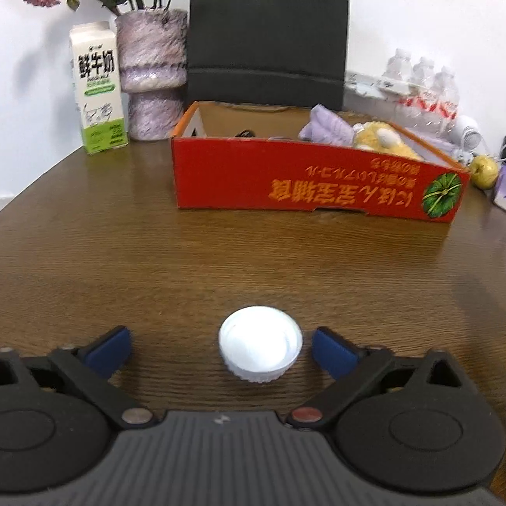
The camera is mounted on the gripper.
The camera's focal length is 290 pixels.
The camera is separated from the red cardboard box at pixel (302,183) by 10 inches.
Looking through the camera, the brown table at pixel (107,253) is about 9 inches away.
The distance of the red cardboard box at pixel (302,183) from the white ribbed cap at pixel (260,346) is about 7 inches.
